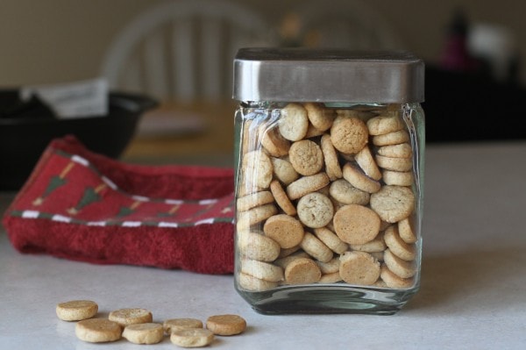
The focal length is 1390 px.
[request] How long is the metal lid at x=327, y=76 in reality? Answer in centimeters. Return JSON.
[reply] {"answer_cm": 10.6}
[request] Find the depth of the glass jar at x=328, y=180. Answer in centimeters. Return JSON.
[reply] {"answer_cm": 78.5}
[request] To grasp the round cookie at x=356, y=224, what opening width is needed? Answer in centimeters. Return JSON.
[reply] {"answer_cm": 2.6}
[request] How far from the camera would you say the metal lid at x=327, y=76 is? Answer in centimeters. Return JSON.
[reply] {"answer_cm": 77.7}
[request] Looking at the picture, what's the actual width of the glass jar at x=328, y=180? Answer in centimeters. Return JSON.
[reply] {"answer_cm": 10.6}
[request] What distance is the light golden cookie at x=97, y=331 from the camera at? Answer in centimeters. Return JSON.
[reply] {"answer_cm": 77.0}
